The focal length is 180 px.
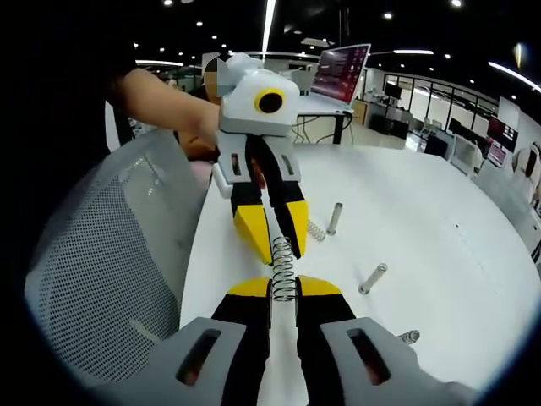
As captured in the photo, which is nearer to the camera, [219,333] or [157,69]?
[219,333]

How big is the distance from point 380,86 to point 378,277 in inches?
262.13

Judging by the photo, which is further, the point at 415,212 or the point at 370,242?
the point at 415,212

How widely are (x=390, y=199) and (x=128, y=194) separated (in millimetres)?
514

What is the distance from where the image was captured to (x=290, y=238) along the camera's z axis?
14.6cm

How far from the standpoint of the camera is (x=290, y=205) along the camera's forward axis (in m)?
0.154

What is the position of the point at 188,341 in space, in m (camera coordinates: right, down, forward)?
(-0.031, 0.051, 0.043)

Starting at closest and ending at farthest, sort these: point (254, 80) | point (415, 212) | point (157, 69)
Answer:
point (254, 80)
point (415, 212)
point (157, 69)

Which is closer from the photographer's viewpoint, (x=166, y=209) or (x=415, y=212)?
(x=166, y=209)

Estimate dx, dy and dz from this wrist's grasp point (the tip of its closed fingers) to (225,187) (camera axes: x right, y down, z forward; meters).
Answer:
(-0.046, -0.071, 0.016)

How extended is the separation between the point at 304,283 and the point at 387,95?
17.075 feet

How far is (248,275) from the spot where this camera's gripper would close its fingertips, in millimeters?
109

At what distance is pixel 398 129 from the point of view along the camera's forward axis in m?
3.837

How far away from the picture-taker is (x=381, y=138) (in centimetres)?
367.4

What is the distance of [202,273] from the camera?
21.2 centimetres

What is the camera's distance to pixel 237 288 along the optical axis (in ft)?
0.290

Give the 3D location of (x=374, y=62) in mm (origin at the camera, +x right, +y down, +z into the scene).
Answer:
(3226, -4527, 3951)

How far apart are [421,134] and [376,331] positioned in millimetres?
5984

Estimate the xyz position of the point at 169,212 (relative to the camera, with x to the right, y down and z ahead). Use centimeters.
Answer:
(-17.7, 2.2, 25.5)

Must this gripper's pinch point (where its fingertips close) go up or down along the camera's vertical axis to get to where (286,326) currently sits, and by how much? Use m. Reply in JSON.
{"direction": "down", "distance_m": 0.081}

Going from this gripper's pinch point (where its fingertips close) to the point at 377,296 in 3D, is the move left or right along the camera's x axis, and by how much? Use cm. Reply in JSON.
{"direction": "right", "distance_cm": 13.0}

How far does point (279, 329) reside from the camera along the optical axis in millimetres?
160

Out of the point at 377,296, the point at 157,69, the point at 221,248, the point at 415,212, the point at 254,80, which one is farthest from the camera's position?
the point at 157,69

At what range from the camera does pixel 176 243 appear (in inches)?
9.62

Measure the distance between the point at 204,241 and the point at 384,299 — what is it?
276mm

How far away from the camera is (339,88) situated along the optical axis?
0.495 metres

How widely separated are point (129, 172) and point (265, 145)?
0.684 feet
